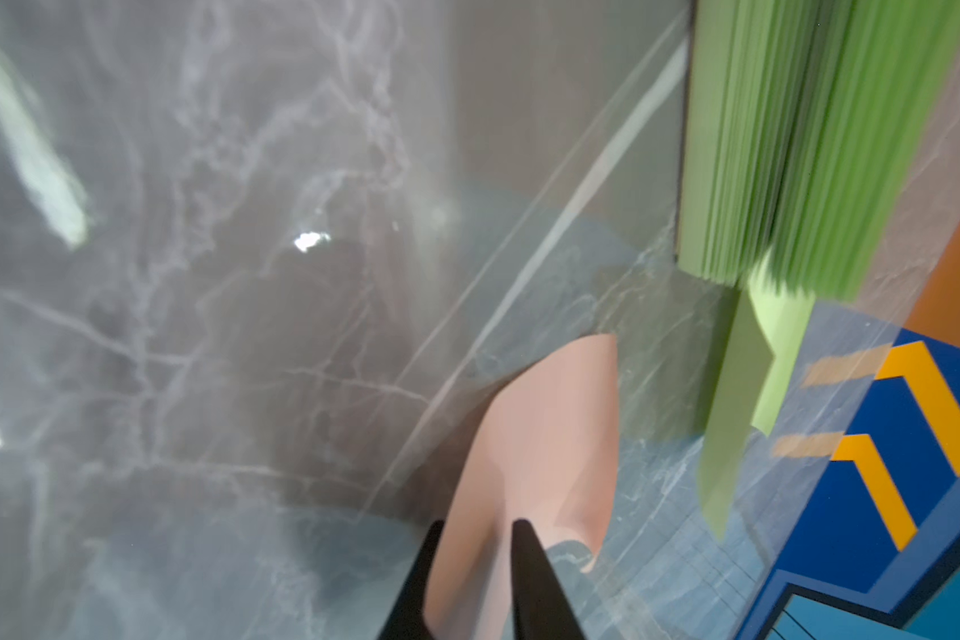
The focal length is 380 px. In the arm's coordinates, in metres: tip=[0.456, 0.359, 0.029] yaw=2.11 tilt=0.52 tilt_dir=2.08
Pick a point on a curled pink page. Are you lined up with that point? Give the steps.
Curled pink page: at (540, 468)
Going straight down, the gripper lands at: (484, 540)
Error right in the image ≈ 0.022 m
Error up in the image ≈ 0.006 m
Image right, in the arm's axes = (cos(yaw), sin(yaw)) = (cos(2.11), sin(2.11)) = (-0.513, 0.858)
Image up, in the arm's axes = (-sin(yaw), cos(yaw)) = (-0.858, -0.513)
Move = error right × image right + error up × image up = 0.022 × (-0.513, 0.858) + 0.006 × (-0.858, -0.513) = (-0.016, 0.016) m
Target = tip + move = (0.456, 0.359) + (-0.016, 0.016) = (0.440, 0.375) m
Distance to move = √((-0.016)² + 0.016²) = 0.023 m
Lined up (within 0.02 m)? 0.023 ≥ 0.02, so no
